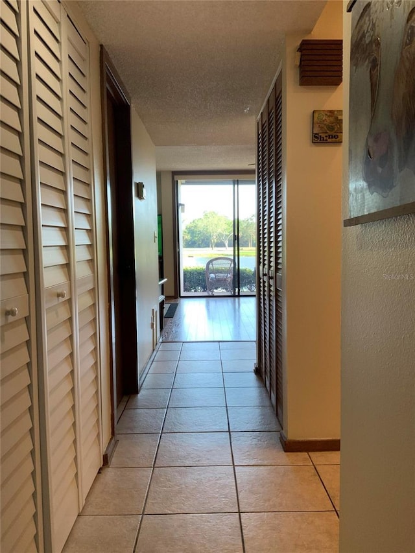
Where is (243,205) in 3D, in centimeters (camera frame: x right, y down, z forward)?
(74, -145, 791)

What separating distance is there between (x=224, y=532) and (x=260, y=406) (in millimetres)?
1212

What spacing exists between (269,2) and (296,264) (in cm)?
122

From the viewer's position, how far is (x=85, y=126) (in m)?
1.76

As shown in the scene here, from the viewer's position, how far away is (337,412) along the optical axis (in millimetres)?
2148

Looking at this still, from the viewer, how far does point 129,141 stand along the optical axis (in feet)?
9.24

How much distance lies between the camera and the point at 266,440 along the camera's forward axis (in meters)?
2.25

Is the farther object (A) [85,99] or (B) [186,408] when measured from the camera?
(B) [186,408]

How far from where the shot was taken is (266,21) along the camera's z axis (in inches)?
72.2

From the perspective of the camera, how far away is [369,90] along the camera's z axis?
912mm

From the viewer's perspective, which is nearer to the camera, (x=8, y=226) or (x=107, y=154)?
(x=8, y=226)

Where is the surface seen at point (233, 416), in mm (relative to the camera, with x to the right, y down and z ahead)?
(170, 931, 2557)

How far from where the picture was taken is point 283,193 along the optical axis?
7.00ft

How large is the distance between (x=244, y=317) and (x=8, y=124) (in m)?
5.00

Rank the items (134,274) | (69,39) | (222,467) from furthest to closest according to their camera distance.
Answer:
1. (134,274)
2. (222,467)
3. (69,39)

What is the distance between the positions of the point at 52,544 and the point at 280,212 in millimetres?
1875

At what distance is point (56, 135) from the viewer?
139 cm

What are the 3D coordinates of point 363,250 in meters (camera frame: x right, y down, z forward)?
(0.41, -0.07, 1.01)

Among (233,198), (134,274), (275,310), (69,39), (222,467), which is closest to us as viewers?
(69,39)

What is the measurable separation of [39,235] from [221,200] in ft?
22.7

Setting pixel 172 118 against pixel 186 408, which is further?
pixel 172 118

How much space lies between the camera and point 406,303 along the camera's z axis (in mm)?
794

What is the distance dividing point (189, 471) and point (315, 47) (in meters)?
2.23
